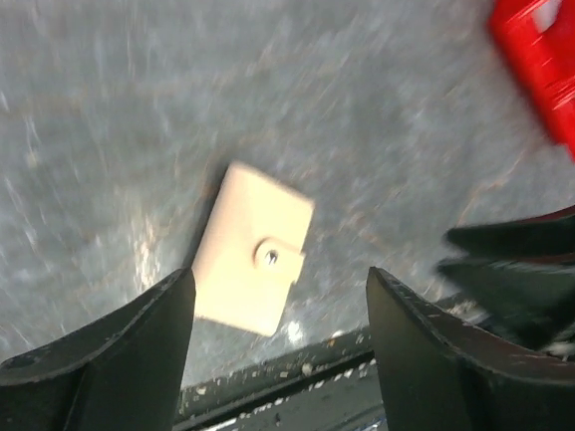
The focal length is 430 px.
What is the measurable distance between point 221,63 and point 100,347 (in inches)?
10.15

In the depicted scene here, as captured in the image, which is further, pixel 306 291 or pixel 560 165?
pixel 560 165

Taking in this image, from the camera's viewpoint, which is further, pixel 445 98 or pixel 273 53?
pixel 445 98

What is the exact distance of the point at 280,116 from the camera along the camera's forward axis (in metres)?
0.332

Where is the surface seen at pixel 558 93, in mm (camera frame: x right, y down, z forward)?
(312, -141, 497)

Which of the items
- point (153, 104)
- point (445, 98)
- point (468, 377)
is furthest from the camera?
point (445, 98)

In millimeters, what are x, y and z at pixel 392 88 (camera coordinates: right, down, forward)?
(96, -118, 401)

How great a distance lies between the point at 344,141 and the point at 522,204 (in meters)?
0.308

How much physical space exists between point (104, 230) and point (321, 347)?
203 millimetres

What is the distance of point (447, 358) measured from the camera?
0.077 m

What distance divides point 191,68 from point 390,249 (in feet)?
0.779

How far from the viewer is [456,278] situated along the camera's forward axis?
0.929 ft

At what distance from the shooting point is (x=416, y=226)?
0.426 metres

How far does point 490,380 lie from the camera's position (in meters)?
0.061

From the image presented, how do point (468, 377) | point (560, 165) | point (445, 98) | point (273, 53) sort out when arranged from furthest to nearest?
1. point (560, 165)
2. point (445, 98)
3. point (273, 53)
4. point (468, 377)

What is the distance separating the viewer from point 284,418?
0.341 metres

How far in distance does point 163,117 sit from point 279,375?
0.216m

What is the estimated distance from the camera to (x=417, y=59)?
0.420m

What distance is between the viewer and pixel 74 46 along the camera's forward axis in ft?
0.817

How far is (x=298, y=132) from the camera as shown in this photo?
34.1 centimetres

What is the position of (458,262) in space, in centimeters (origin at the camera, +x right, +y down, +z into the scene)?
(11.2, 3.1, 28.2)

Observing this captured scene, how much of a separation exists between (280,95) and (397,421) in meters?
0.267

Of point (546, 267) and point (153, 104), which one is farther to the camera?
point (153, 104)
